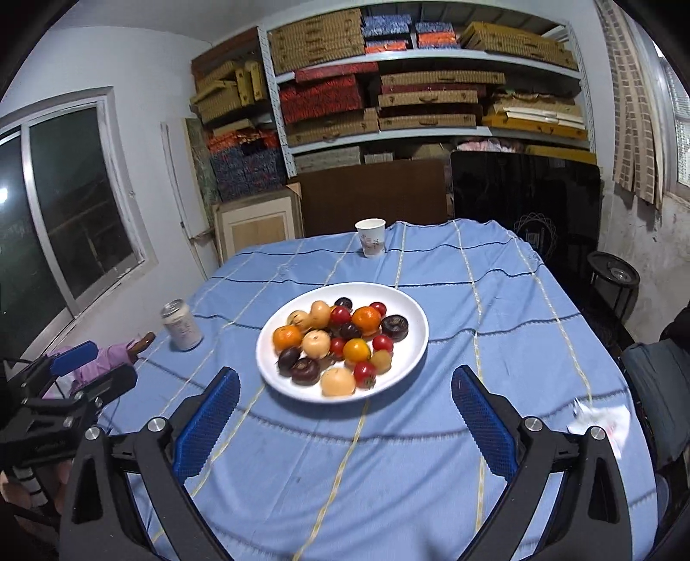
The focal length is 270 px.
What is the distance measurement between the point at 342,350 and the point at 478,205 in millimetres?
1229

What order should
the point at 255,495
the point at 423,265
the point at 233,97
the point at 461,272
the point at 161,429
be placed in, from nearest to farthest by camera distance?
the point at 161,429
the point at 255,495
the point at 461,272
the point at 423,265
the point at 233,97

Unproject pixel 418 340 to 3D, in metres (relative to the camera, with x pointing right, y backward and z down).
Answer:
(0.101, -0.358, 0.065)

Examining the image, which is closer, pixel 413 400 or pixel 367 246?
pixel 413 400

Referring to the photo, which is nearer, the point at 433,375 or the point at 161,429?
the point at 161,429

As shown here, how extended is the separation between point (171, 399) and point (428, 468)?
1.307 feet

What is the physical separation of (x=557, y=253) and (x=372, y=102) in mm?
1376

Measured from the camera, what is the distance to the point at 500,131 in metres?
1.065

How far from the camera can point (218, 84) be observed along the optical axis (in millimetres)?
1138

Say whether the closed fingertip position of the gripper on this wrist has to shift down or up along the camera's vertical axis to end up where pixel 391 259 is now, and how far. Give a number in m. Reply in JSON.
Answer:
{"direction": "up", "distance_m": 0.121}

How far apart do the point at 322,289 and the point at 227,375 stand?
393 millimetres

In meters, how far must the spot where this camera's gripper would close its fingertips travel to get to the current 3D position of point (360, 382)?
0.199

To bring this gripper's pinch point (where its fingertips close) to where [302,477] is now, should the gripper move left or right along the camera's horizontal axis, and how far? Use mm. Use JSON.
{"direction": "left", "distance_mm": 50}

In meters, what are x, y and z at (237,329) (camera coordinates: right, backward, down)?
(-0.215, -0.489, 0.070)

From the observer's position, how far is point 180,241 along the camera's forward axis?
1.411 metres

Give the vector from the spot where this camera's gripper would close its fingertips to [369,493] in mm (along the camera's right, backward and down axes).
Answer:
(22, -82, 163)

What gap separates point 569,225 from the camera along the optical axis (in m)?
1.102

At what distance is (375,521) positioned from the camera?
18.1cm

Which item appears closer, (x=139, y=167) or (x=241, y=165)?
(x=139, y=167)

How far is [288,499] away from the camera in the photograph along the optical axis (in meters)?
0.214

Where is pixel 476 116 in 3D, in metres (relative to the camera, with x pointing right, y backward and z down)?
(0.702, -1.077, -0.960)

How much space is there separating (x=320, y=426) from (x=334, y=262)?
440 millimetres

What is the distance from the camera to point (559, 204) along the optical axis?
3.503ft

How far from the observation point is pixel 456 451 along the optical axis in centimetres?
22.9

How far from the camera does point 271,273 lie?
0.677 meters

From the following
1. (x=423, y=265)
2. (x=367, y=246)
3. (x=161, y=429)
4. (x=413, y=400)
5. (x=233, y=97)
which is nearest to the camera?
(x=161, y=429)

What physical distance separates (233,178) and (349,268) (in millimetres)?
1432
